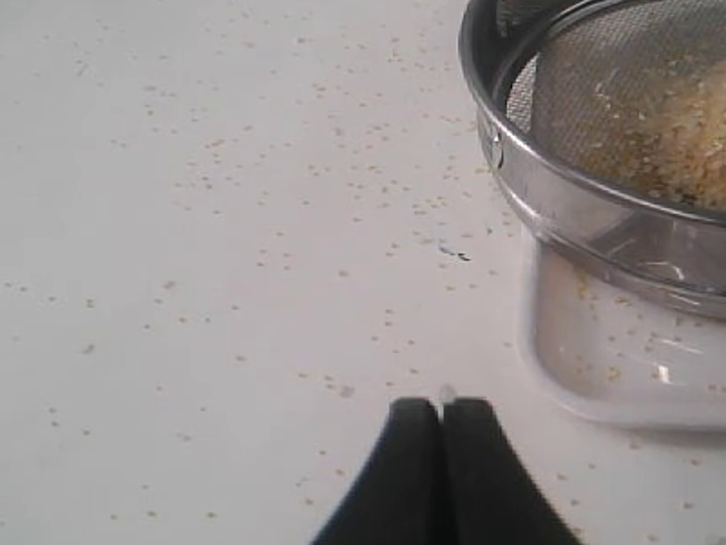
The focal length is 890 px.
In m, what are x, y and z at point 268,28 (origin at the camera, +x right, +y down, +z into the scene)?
(-0.049, -0.128, 0.465)

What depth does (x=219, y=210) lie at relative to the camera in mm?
370

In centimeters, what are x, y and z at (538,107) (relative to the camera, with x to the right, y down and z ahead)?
(7.0, -6.6, 34.8)

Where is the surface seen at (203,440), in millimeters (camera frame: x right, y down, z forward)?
(-50, 53, 292)

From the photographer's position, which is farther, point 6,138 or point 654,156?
point 6,138

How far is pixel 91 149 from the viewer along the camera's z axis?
1.379 feet

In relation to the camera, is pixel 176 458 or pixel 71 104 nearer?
pixel 176 458

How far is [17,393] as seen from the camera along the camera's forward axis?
32.3 cm

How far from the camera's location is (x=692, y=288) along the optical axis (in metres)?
0.266

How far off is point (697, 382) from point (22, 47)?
0.401 m

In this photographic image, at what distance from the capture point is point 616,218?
0.850 feet

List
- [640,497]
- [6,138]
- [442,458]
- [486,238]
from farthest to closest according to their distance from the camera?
1. [6,138]
2. [486,238]
3. [640,497]
4. [442,458]

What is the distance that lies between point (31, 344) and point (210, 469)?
98 millimetres

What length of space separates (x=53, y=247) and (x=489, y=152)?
182mm

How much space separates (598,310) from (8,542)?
195 mm

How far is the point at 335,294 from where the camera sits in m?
0.324

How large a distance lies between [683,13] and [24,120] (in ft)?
1.032

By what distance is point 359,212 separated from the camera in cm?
35.2

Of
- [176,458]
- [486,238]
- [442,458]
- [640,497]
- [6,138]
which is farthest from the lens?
[6,138]

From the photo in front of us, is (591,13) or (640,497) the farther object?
(591,13)

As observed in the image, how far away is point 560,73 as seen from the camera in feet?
1.174

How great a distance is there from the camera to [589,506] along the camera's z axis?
0.820 ft
